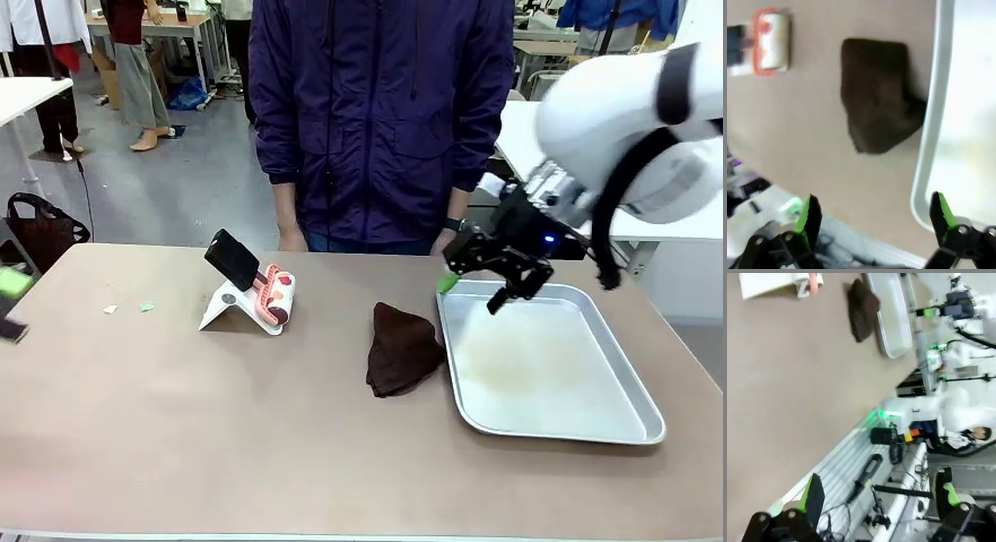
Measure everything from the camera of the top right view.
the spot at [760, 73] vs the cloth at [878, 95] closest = cloth at [878, 95]
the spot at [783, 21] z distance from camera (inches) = 12.6
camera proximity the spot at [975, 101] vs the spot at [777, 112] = spot at [975, 101]
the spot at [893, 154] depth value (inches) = 12.1
